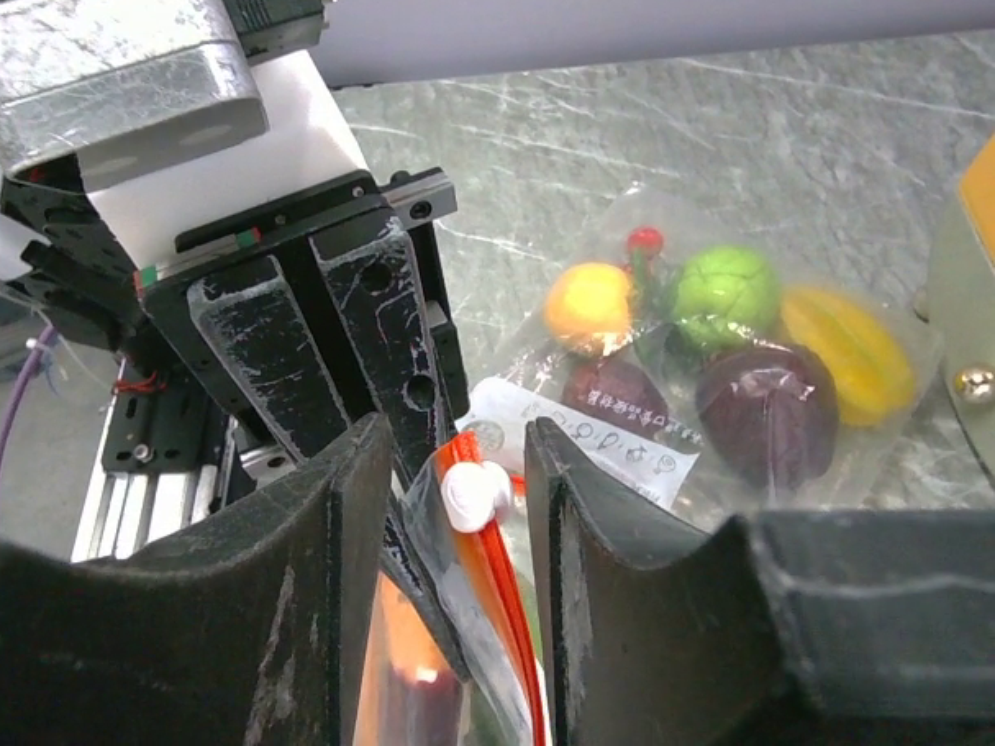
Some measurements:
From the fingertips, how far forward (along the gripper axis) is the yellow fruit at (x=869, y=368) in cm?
The forward distance from the fingertips along the approach axis to the yellow fruit at (x=869, y=368) is 14.7 centimetres.
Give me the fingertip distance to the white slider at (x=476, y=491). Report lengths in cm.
The separation between the fingertips and the white slider at (x=476, y=491) measures 1.6 centimetres.
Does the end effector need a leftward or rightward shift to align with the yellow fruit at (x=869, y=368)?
To grasp the yellow fruit at (x=869, y=368), the jaws have to slide right.
